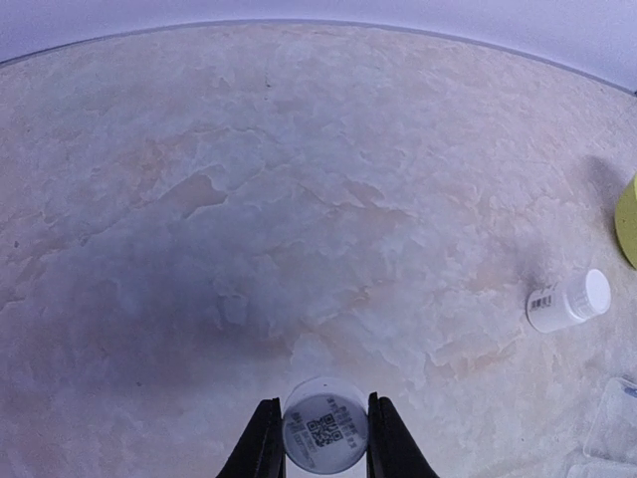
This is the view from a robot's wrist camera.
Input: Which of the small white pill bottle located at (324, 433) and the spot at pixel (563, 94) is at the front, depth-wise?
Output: small white pill bottle located at (324, 433)
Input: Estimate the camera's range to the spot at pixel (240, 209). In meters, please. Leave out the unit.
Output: 0.216
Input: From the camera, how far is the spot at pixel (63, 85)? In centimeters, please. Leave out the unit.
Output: 23.6
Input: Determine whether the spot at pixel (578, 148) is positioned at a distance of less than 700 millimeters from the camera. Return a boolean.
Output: True
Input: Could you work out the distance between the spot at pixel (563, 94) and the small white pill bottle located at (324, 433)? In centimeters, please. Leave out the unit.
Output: 48.1
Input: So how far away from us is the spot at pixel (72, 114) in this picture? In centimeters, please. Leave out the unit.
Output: 22.5
